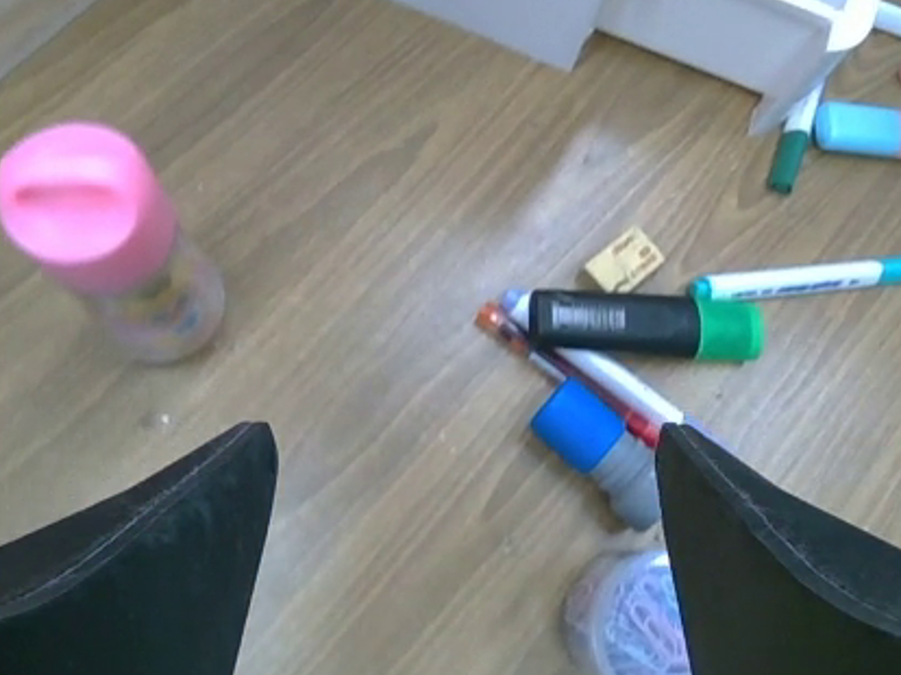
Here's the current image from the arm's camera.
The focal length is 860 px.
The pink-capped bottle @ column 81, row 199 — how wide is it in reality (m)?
~0.038 meters
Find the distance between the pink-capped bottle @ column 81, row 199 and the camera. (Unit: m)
~0.230 meters
